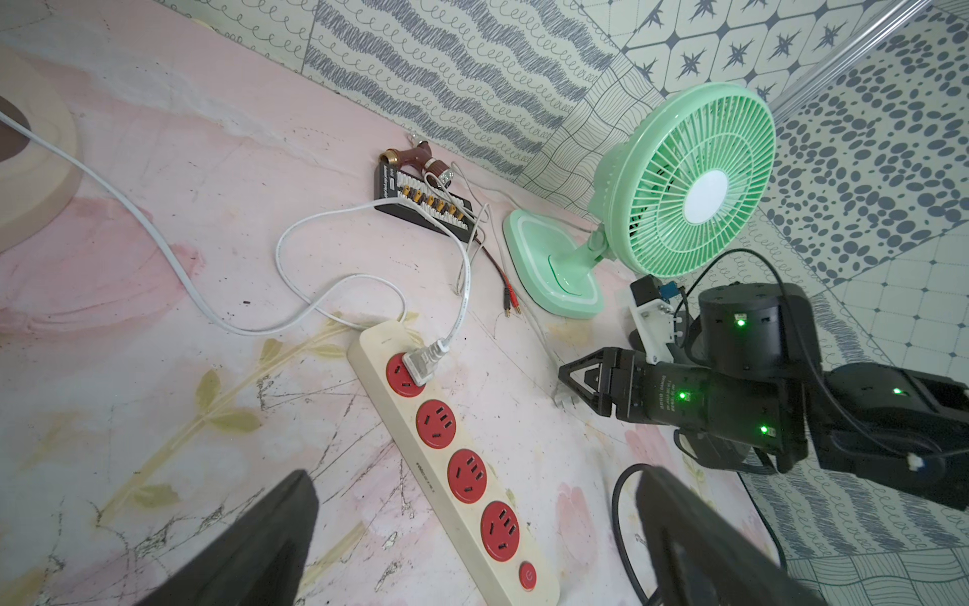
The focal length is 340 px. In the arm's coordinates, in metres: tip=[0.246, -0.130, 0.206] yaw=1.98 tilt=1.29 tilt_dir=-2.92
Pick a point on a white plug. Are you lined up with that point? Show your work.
White plug: pixel (422, 359)
Where the gripper would land if it went straight down: (310, 572)
Error right in the image ≈ 0.032 m
Error up in the image ≈ 0.124 m
Image right, in the arm's axes = (cos(yaw), sin(yaw)) = (cos(1.98), sin(1.98)) = (-0.398, 0.917)
Image up, in the arm's axes = (-sin(yaw), cos(yaw)) = (-0.917, -0.398)
Move = error right · image right + error up · image up = 0.032 · (-0.398, 0.917) + 0.124 · (-0.917, -0.398) = (-0.126, -0.020) m
Target = tip + move = (0.246, -0.130) + (-0.126, -0.020) = (0.120, -0.150) m
Length of the move = √((-0.126)² + (-0.020)²) = 0.128 m
Lined up (within 0.02 m)? 0.128 ≥ 0.02, so no
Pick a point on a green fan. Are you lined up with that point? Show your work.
Green fan: pixel (682, 178)
Where the gripper would land if it went straight down: (310, 572)
Error right in the image ≈ 0.243 m
Error up in the image ≈ 0.326 m
Image right, in the arm's axes = (cos(yaw), sin(yaw)) = (cos(1.98), sin(1.98)) = (-0.398, 0.917)
Image up, in the arm's axes = (-sin(yaw), cos(yaw)) = (-0.917, -0.398)
Move = error right · image right + error up · image up = 0.243 · (-0.398, 0.917) + 0.326 · (-0.917, -0.398) = (-0.396, 0.093) m
Target = tip + move = (0.246, -0.130) + (-0.396, 0.093) = (-0.150, -0.037) m
Length of the move = √((-0.396)² + 0.093²) = 0.407 m
Lined up (within 0.02 m)? 0.407 ≥ 0.02, so no
